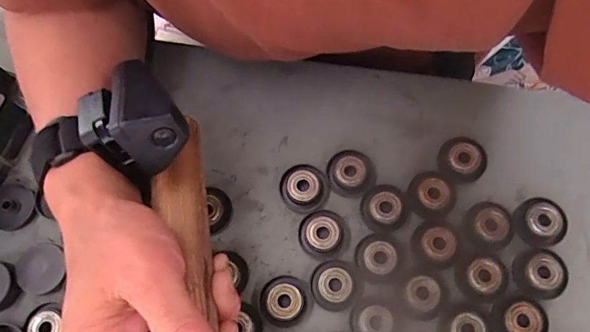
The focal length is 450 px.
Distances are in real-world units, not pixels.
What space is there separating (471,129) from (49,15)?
28.3 cm

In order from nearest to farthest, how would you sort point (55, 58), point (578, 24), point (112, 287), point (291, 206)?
point (112, 287) → point (578, 24) → point (55, 58) → point (291, 206)

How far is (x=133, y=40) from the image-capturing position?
0.306m

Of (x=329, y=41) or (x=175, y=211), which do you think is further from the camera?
(x=329, y=41)

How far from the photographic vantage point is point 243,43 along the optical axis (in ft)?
0.930

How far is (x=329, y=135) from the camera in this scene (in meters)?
0.325

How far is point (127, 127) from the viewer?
0.208 m

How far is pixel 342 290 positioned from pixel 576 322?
14.8 cm

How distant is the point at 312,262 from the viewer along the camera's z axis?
29.5 centimetres

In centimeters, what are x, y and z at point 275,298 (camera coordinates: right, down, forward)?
(-1.2, 8.4, 28.1)

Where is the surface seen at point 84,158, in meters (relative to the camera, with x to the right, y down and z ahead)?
(-0.105, -0.003, 0.228)

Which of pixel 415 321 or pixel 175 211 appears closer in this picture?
pixel 175 211

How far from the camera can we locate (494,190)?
0.308 metres

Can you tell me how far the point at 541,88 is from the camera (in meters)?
0.527

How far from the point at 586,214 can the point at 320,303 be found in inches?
7.54

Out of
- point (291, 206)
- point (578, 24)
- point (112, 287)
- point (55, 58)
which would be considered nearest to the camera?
point (112, 287)

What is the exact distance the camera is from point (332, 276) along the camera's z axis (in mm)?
283

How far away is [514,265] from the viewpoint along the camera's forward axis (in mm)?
288

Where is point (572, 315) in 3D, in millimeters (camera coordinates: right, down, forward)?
(175, 95, 277)

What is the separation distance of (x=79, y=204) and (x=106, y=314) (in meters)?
0.060

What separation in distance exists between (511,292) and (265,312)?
0.516 feet

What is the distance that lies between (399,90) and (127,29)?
0.194 meters
